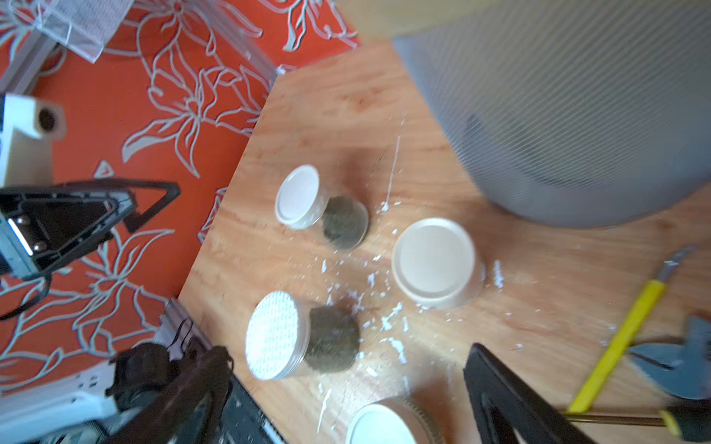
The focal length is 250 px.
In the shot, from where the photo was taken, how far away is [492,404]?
82 mm

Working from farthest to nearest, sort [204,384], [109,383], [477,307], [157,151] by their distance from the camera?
[157,151] → [109,383] → [477,307] → [204,384]

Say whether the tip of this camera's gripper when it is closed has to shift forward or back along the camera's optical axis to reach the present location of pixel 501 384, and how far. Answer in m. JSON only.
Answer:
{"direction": "back", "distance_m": 0.020}

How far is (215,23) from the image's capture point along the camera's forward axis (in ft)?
2.361

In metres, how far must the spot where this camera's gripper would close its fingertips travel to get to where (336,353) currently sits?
0.239

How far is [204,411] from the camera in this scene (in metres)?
0.081

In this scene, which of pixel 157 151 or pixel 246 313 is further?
pixel 157 151

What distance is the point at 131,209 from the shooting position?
9.26 inches

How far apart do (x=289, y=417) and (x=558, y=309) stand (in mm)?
368

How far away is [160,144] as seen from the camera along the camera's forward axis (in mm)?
667

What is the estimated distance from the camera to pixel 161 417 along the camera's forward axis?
0.061 metres

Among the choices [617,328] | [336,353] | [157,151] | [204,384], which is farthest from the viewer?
[157,151]

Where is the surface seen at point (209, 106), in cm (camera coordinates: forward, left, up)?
(74.1, 41.4, 30.8)

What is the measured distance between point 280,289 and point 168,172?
0.492m

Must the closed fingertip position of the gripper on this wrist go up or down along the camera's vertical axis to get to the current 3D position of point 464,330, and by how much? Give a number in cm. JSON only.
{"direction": "down", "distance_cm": 6.7}

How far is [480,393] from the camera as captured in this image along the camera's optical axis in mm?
86

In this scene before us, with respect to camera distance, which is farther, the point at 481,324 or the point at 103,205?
the point at 481,324

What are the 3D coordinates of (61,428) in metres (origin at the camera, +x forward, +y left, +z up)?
(0.399, 0.459, -0.318)

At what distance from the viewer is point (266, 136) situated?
0.729 meters

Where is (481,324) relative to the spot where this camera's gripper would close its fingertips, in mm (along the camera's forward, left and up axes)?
(173, -144, -58)

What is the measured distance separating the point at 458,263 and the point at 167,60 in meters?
0.833

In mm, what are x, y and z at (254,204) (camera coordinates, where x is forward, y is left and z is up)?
(632, 238, 28)

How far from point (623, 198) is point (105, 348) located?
1000mm

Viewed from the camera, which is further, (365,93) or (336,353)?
(365,93)

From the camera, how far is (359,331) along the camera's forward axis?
0.348 meters

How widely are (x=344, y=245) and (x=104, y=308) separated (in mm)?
674

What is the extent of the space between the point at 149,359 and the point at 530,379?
0.556 meters
